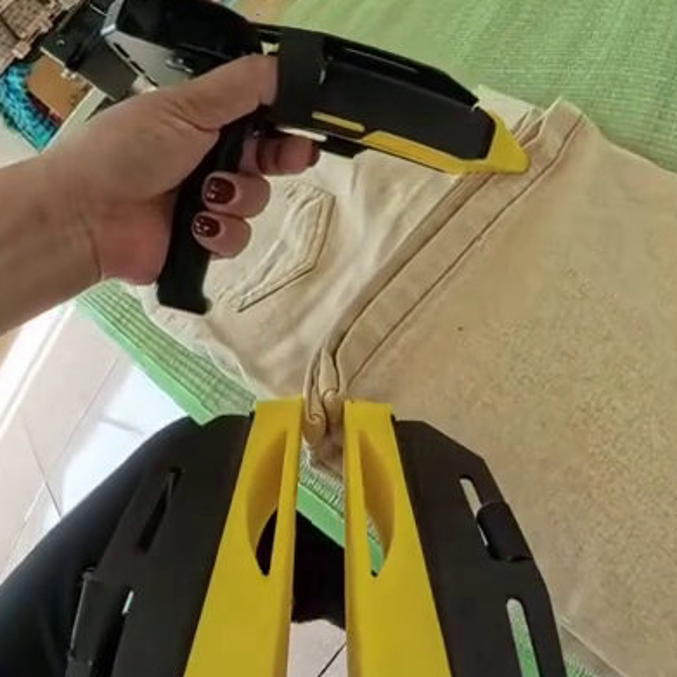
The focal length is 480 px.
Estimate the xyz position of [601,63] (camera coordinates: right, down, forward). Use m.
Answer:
(0.196, -0.213, 0.310)

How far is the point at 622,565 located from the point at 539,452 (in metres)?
0.060

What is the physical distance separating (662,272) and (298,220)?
24.5cm

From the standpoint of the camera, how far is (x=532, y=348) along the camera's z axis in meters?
0.222

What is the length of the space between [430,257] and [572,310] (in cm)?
8.1

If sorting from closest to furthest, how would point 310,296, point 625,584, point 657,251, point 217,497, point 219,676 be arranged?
point 219,676 < point 217,497 < point 625,584 < point 657,251 < point 310,296

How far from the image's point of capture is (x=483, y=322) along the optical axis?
241mm

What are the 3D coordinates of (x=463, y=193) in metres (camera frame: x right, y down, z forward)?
(0.070, -0.083, 0.267)

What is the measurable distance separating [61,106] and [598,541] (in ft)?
7.753

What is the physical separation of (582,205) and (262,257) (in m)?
0.219

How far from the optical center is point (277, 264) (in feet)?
1.131

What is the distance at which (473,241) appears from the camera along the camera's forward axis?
0.266m

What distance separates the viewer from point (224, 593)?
67 mm

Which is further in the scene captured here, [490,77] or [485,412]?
[490,77]

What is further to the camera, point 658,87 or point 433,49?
point 433,49

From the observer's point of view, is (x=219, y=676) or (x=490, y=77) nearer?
(x=219, y=676)

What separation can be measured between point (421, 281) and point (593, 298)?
90 mm

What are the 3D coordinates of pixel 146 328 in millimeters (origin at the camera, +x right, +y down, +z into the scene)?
(-167, -13, 406)

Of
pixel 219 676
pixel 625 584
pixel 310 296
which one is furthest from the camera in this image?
pixel 310 296

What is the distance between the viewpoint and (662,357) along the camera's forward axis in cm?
18.9

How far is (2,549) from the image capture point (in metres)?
1.354

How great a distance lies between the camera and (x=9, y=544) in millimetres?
1340

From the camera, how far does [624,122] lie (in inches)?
10.84
